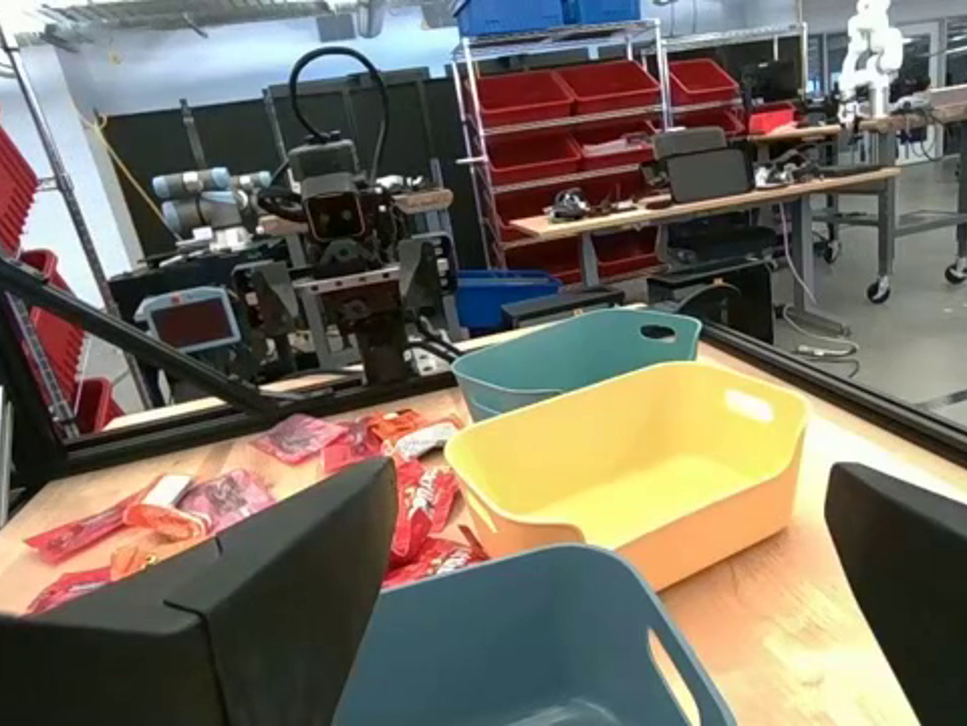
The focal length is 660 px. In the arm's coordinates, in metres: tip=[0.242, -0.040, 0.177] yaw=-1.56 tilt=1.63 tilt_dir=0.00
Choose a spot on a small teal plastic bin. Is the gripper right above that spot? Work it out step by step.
Small teal plastic bin: at (506, 642)
Spot straight below the gripper: below the picture
Offset right in the picture ≈ -0.045 m
Offset up in the picture ≈ 0.087 m
Picture right, in the arm's axes = (cos(yaw), sin(yaw)) = (cos(-1.56), sin(-1.56)) = (0.011, -1.000)
Picture up, in the arm's axes = (-sin(yaw), cos(yaw)) = (1.000, 0.011)
Move = offset right × picture right + offset up × picture up = -0.045 × (0.011, -1.000) + 0.087 × (1.000, 0.011) = (0.087, 0.046) m
Goal = tip + move = (0.242, -0.040) + (0.087, 0.046) = (0.329, 0.006) m
Distance to move = √(0.087² + 0.046²) = 0.098 m
Lined up (within 0.02 m)? 0.098 ≥ 0.02, so no
